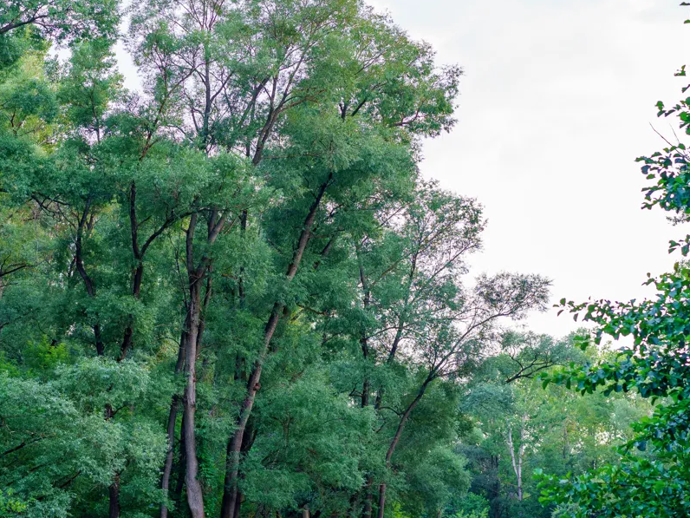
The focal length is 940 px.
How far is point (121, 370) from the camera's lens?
23.1 m

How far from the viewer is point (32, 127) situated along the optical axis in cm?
3237

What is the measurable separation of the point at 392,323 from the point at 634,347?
2528 centimetres

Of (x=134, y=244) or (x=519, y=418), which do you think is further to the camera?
(x=519, y=418)

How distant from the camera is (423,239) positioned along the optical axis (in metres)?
33.8

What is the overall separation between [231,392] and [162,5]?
38.7ft

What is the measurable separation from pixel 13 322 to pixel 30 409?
11338mm

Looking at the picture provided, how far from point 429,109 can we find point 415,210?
3709 mm

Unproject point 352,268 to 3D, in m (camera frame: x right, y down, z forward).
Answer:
(0.23, 0.32, 31.16)

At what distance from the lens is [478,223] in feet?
110

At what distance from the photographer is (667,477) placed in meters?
8.01

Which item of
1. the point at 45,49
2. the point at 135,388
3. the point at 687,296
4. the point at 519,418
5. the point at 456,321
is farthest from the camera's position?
the point at 519,418

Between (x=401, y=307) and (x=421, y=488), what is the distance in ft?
24.8

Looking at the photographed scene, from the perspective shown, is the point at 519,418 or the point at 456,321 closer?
the point at 456,321

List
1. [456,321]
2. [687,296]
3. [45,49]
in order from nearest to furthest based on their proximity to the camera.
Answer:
[687,296] → [45,49] → [456,321]

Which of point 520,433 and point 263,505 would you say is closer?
point 263,505

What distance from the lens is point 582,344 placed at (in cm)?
761

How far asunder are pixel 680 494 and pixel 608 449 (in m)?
56.5

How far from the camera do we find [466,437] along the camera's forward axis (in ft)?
124

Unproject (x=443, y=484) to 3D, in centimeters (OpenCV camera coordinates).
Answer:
(376, 866, 3637)

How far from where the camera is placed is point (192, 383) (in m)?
26.5

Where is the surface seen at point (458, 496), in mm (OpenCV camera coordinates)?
(4954, 10369, 41373)

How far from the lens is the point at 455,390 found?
3453 cm
